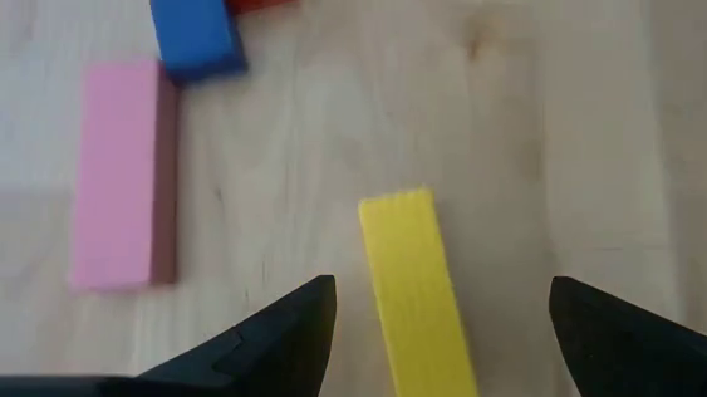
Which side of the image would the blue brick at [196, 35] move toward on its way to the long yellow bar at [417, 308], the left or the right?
right

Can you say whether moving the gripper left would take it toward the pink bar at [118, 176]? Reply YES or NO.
YES

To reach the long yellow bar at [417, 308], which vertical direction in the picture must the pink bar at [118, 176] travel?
down

